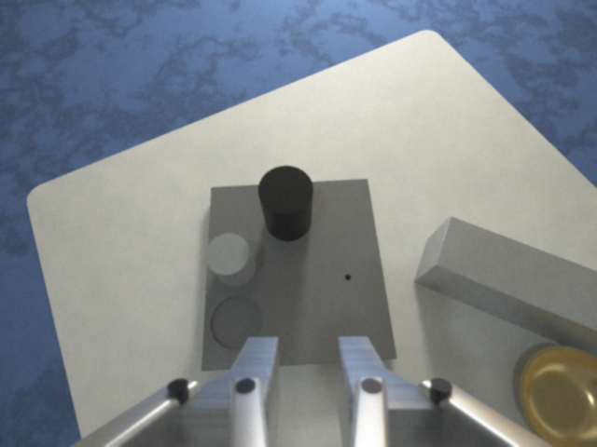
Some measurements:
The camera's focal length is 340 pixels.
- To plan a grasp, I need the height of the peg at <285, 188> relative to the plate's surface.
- 6.1 centimeters
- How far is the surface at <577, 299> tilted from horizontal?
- 0°
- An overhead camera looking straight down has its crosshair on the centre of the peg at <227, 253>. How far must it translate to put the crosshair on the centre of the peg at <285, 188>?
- 6.7 centimeters
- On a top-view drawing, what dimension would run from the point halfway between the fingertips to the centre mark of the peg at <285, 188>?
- 13.5 centimeters
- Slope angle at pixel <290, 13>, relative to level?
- 0°
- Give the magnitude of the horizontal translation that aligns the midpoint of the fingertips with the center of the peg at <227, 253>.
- 10.6 centimeters
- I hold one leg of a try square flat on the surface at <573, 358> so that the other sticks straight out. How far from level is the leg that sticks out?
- 32°
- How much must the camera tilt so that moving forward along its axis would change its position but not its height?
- 66°
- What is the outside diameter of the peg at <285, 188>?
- 4.5 centimeters
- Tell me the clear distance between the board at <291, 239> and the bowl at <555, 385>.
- 9.3 centimeters
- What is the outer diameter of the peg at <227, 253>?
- 3.5 centimeters
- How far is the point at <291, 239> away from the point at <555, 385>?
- 25.2 centimeters
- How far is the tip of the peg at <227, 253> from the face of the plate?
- 4.1 centimeters
